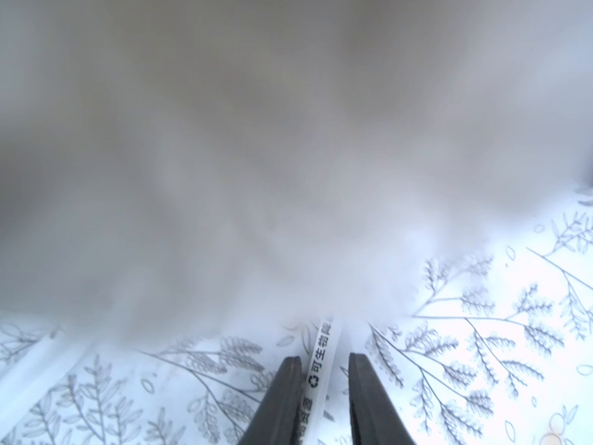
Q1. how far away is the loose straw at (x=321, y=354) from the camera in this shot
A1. About 9.5 centimeters.

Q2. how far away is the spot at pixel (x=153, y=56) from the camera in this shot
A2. About 9.4 centimeters.

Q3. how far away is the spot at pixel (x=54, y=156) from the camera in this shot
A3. About 9.0 centimeters.

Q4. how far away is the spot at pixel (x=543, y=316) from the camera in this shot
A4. About 10.6 centimeters.

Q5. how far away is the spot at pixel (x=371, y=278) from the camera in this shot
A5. About 9.9 centimeters.

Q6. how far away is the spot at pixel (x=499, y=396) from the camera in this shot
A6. About 10.2 centimeters.

